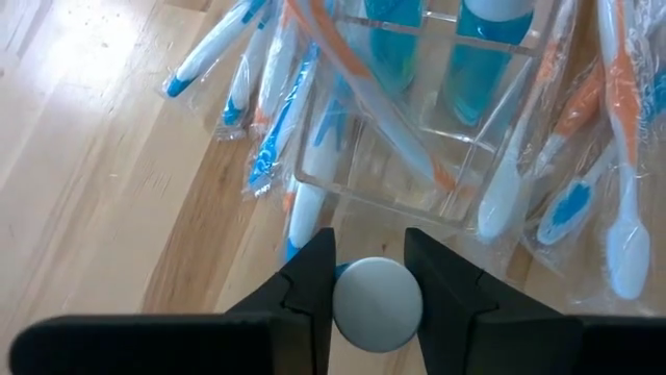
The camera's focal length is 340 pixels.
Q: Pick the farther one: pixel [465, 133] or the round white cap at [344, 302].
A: pixel [465, 133]
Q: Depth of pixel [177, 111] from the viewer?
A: 21.8 centimeters
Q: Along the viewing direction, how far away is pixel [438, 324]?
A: 7.4 centimeters
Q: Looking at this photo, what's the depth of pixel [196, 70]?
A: 19.8 centimeters
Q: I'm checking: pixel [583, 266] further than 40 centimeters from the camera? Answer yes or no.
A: no
